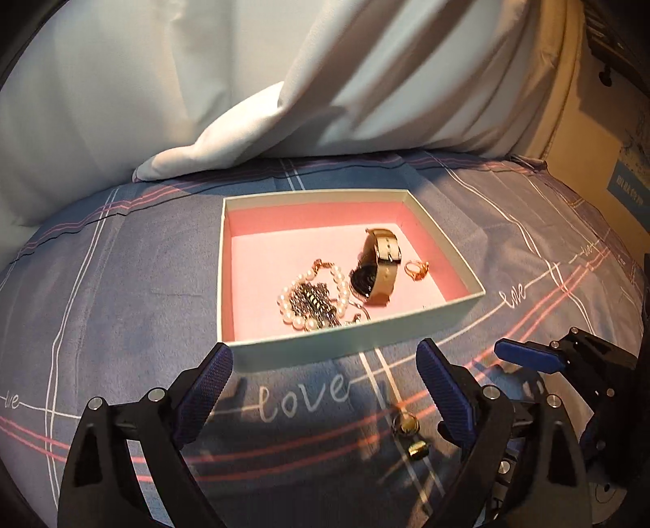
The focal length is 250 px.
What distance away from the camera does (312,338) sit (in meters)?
0.141

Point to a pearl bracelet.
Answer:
[313,299]

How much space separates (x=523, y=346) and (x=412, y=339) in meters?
0.093

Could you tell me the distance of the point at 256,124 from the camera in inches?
8.43

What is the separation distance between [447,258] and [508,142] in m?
0.648

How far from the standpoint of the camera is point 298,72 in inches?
6.68

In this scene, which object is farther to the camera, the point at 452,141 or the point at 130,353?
the point at 452,141

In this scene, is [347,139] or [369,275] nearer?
[369,275]

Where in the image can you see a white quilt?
(284, 81)

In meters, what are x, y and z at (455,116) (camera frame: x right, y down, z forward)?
(0.243, -0.293, 0.352)

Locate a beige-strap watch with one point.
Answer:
[376,270]

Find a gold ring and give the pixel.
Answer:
(417, 270)

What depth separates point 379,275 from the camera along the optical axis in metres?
0.185

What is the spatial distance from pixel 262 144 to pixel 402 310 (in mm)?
275

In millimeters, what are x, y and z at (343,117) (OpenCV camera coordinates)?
(23, -196, 268)

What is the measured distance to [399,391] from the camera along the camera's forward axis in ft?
0.530

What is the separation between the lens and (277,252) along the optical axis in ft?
0.790

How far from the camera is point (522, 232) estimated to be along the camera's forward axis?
0.288 m

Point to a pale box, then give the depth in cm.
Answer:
(358, 339), 16.1 cm

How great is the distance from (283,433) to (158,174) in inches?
14.85

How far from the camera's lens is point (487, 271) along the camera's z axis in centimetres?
24.2

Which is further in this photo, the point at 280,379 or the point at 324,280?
the point at 324,280
